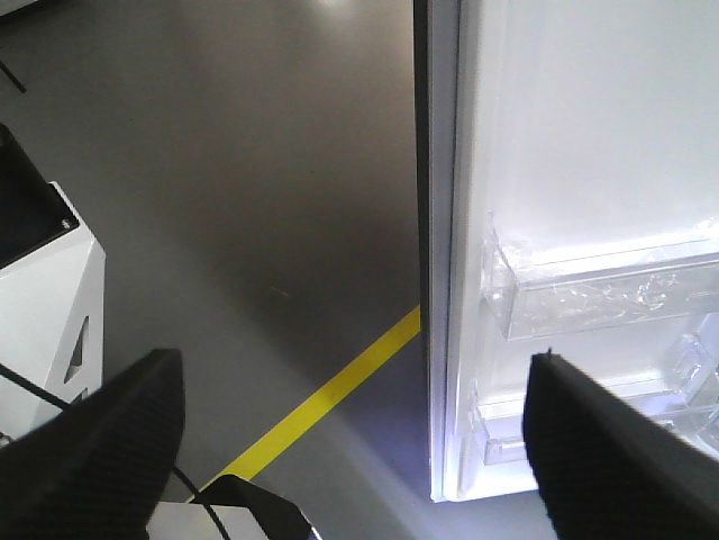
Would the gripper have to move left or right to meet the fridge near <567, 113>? right
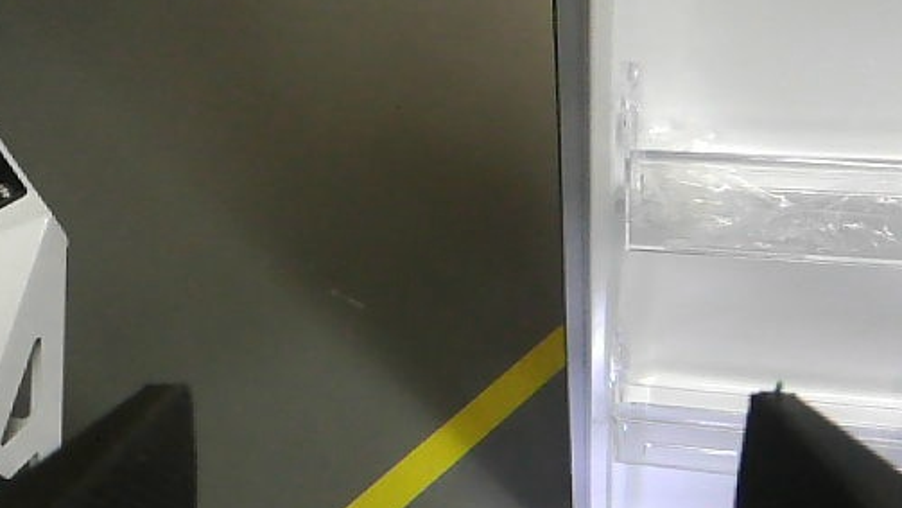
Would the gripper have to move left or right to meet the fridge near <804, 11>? right
